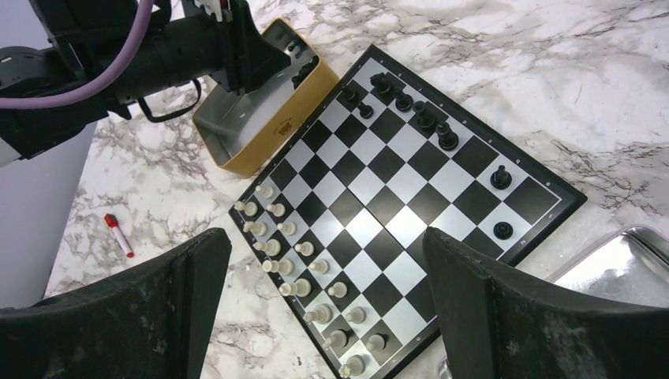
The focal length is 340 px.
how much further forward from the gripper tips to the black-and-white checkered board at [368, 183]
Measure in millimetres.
166mm.
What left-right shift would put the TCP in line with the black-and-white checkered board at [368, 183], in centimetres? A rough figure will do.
Right by 4cm.
